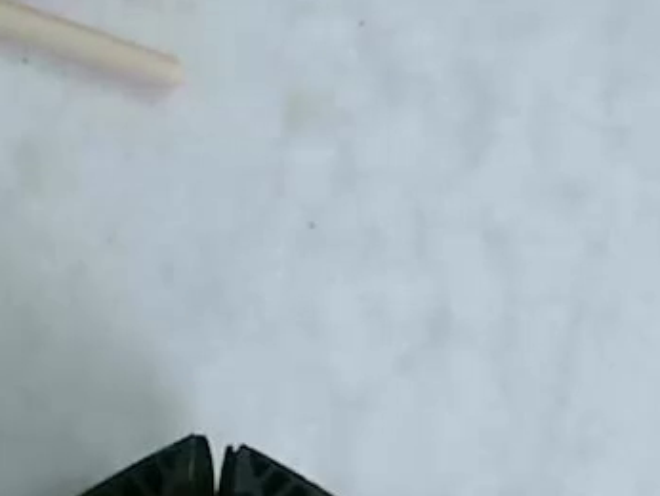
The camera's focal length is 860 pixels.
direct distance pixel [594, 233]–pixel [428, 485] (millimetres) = 66
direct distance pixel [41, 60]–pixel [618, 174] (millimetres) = 123
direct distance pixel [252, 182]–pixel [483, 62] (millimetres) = 58
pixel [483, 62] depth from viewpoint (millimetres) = 189
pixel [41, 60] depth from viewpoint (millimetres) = 157
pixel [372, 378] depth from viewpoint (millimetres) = 169
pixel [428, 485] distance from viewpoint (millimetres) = 169
